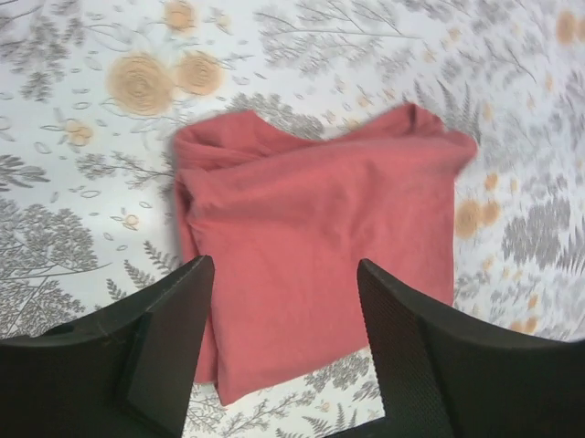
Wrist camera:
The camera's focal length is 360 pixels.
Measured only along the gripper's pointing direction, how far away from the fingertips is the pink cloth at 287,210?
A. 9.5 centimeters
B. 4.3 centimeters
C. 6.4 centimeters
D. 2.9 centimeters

A. 9.5 centimeters

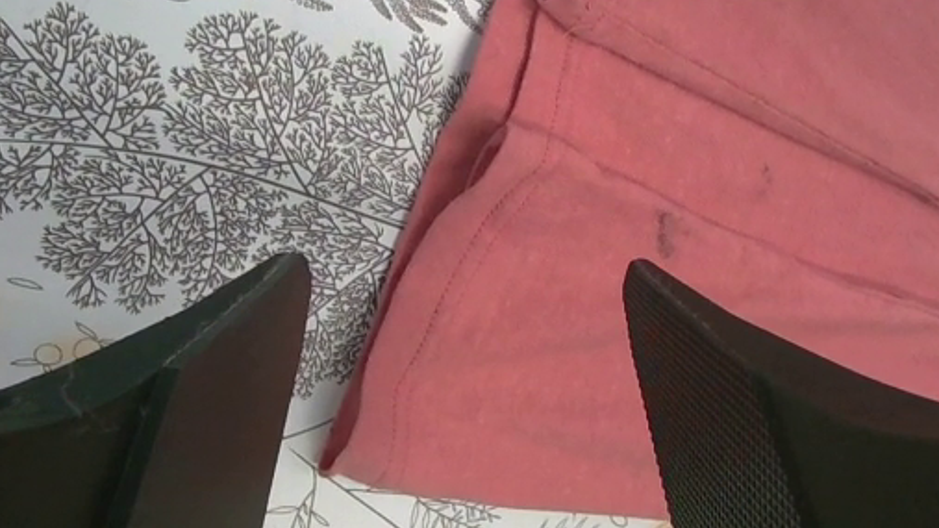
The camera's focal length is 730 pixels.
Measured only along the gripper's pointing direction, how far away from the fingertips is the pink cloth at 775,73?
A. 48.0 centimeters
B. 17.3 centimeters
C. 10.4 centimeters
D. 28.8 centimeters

C. 10.4 centimeters

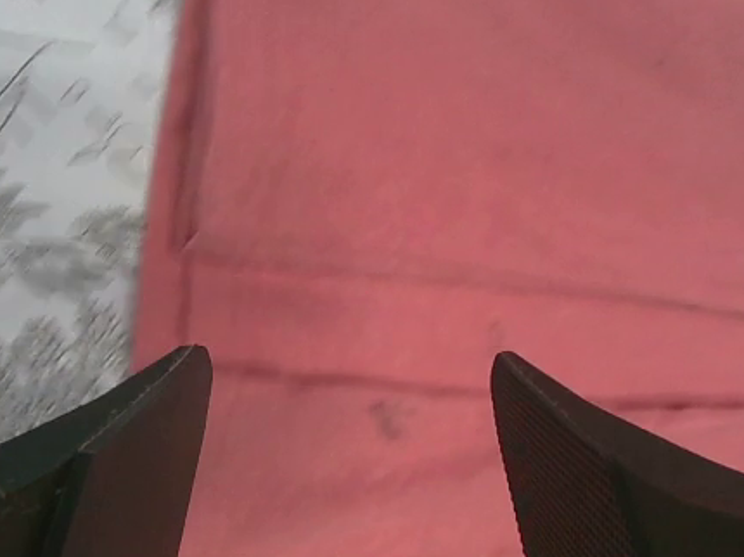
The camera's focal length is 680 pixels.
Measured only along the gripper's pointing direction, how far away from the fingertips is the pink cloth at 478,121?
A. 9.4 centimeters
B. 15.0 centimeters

A. 9.4 centimeters

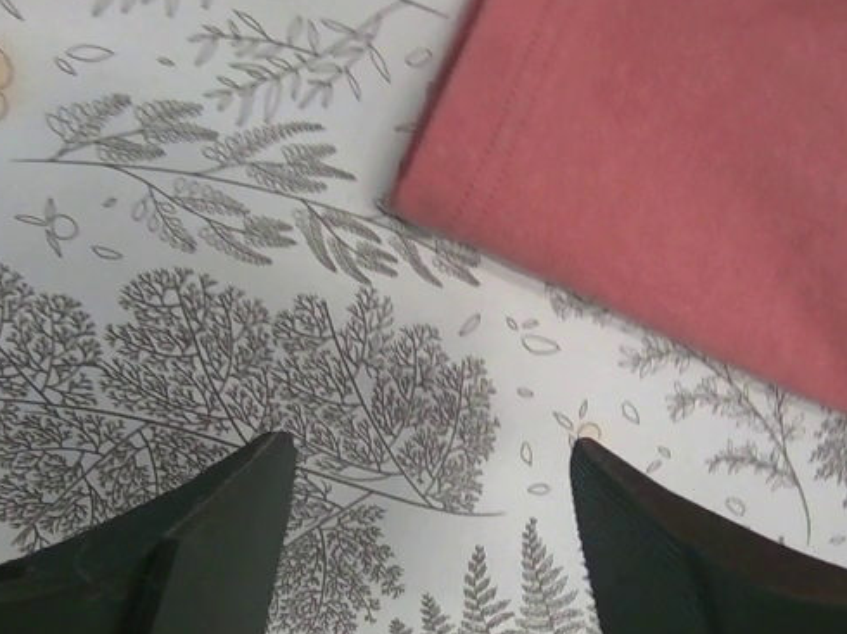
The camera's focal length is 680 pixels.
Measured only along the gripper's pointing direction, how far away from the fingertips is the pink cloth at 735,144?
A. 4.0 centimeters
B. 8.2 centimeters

B. 8.2 centimeters

